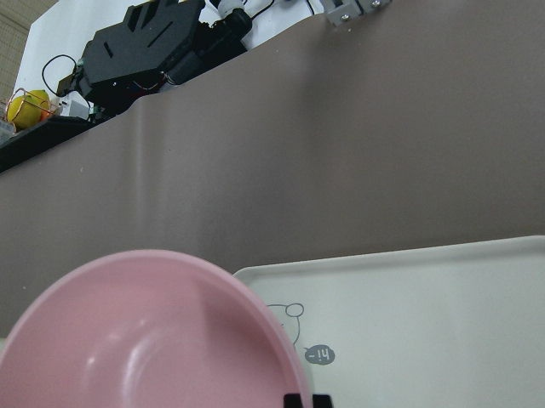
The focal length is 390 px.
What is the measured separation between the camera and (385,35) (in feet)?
1.275

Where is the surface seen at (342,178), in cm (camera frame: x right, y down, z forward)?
(6.6, -2.3, 37.3)

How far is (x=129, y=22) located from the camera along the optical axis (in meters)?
0.657

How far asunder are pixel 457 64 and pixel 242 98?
243 millimetres

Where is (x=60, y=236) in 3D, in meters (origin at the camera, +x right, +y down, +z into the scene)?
(-0.344, 0.055, 0.636)

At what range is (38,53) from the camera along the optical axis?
1.206 meters

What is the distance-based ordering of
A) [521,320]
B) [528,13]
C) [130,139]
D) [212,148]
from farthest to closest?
[130,139] > [212,148] > [528,13] > [521,320]

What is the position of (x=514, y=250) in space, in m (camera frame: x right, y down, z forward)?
(0.169, 0.033, 0.275)

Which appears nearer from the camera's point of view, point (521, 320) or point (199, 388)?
point (199, 388)

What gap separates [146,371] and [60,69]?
3.618ft

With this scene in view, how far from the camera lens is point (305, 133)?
412mm

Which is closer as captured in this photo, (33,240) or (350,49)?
(350,49)

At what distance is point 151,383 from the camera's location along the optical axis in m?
0.205

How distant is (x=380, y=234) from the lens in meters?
0.338

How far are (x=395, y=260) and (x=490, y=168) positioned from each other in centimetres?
10.1

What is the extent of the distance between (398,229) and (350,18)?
0.761 ft

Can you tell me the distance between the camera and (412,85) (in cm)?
35.8

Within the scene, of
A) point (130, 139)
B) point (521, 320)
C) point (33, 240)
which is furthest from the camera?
point (33, 240)

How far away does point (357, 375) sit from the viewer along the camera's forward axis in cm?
31.4

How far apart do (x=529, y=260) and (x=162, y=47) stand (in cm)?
53.2

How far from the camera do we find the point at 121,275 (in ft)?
0.639

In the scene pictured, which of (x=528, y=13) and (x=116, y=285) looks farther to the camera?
(x=528, y=13)

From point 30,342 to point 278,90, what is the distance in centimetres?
35.0
